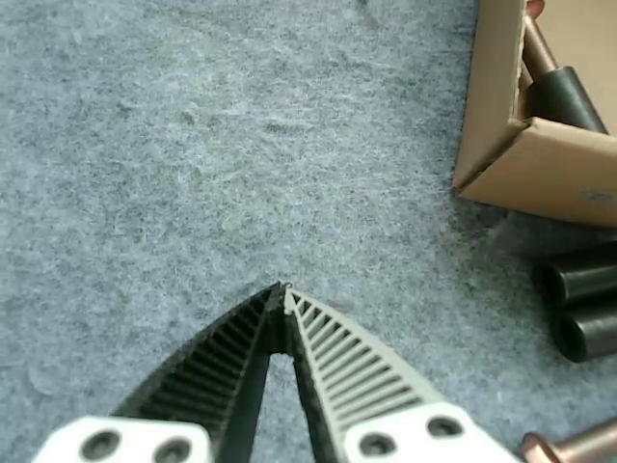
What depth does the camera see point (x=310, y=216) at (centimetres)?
Around 16.5 cm.

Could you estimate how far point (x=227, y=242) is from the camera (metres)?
Somewhere near 0.162 m.

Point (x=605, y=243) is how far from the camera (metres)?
0.152 m from the camera.

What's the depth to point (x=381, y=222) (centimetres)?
Depth: 16.4 cm.

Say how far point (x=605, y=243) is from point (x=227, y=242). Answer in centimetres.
About 13.5 cm, straight-line.

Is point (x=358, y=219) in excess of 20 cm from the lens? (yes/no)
no

